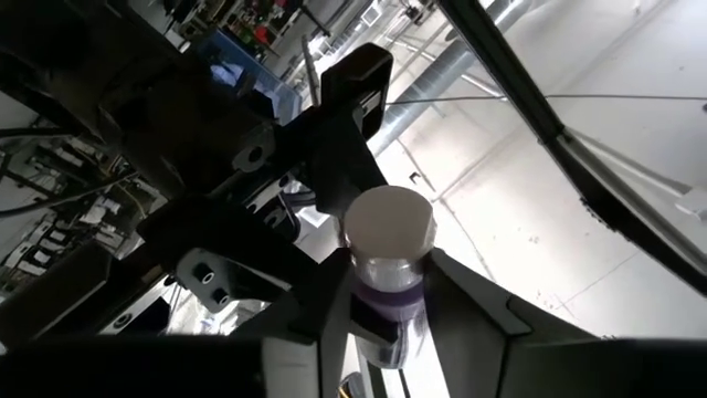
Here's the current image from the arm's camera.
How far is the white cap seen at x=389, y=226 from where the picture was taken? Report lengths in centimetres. 10.2
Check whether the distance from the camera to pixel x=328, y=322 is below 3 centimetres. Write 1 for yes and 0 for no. 0
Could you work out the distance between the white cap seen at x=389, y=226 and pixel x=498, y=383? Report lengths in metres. 0.051
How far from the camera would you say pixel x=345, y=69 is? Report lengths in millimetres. 180
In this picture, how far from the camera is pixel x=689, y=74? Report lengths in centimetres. 186.4
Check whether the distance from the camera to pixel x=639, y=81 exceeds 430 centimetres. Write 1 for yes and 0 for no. 0
